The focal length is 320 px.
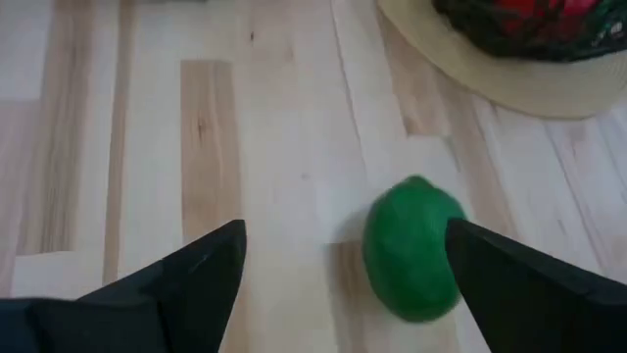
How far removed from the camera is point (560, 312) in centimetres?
6.0

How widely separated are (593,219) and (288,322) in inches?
11.77

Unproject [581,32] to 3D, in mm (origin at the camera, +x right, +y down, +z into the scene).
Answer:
(212, -116, 251)

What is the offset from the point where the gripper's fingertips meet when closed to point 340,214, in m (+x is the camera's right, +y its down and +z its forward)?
(0.006, 0.008, 0.119)

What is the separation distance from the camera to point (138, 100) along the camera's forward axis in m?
0.22

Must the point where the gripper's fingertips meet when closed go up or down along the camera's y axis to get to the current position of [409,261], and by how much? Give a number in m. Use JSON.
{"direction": "down", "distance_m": 0.026}

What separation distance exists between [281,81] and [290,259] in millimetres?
139

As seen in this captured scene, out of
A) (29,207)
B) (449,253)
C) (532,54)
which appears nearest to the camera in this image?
(449,253)

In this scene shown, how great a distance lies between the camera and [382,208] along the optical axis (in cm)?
18.8

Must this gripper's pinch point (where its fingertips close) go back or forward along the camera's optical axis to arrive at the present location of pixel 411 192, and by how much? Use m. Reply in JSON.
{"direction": "forward", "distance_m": 0.077}

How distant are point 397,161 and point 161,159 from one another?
175 mm

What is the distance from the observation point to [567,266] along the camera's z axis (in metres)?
0.07

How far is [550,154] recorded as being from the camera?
309mm

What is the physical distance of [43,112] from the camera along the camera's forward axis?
0.650 feet

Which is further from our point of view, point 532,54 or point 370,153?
point 532,54

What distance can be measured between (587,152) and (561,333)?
357 mm

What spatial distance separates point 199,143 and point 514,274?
19.9 cm

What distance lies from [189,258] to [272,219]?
14.0 centimetres

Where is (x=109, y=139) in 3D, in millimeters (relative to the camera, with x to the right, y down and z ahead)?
(-135, -25, 203)

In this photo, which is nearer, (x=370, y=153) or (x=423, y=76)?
(x=370, y=153)

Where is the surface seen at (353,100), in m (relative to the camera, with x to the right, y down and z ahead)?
(0.030, -0.065, 0.267)

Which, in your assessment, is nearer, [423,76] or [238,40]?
[238,40]

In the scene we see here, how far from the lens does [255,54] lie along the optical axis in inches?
10.07

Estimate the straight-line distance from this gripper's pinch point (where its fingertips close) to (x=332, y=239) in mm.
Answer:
114

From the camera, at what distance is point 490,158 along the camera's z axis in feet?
0.94

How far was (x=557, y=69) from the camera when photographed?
357 millimetres

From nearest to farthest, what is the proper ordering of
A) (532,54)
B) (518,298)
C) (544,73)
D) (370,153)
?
1. (518,298)
2. (370,153)
3. (532,54)
4. (544,73)
